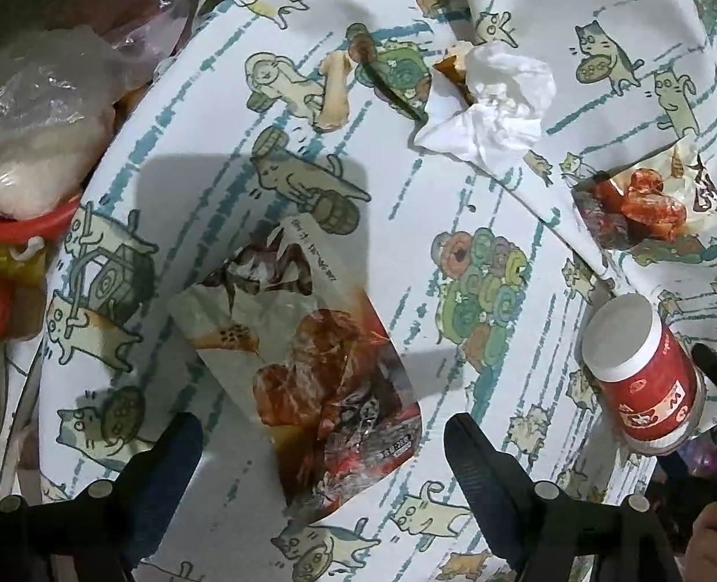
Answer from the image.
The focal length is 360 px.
- Can you see whether the crumpled tissue at (493,99) or the surface at (588,477) is farther from the camera?
1: the crumpled tissue at (493,99) 2: the surface at (588,477)
- 2: the surface at (588,477)
- Would you say the surface at (27,359) or the sauce-stained snack wrapper at (319,347) is farther from the camera?
1: the surface at (27,359) 2: the sauce-stained snack wrapper at (319,347)
- 1: the surface at (27,359)
- I want to know how far the cat-print tablecloth at (220,162) is from the camera.
1: 6.2 cm 2: 12.9 cm
- 2: 12.9 cm
- Need depth of the surface at (402,548) from the camera.
1: 5.5 cm 2: 3.4 cm 3: 14.8 cm 4: 9.0 cm
- 3: 14.8 cm
- Depth of the surface at (100,468) from the viewer?
1: 2.6 cm 2: 19.7 cm 3: 10.1 cm 4: 5.2 cm
- 3: 10.1 cm
- From where this photo was taken, how far away is the surface at (200,349)?
1: 11.1 cm 2: 20.7 cm
- 1: 11.1 cm
- how far away is the surface at (351,504) from the camera in this shot
1: 25.2 cm 2: 45.4 cm 3: 14.0 cm
- 3: 14.0 cm
- Where along the depth axis is the surface at (196,51), counting from the camera?
1: 7.9 cm 2: 5.5 cm 3: 11.4 cm 4: 16.5 cm
- 3: 11.4 cm
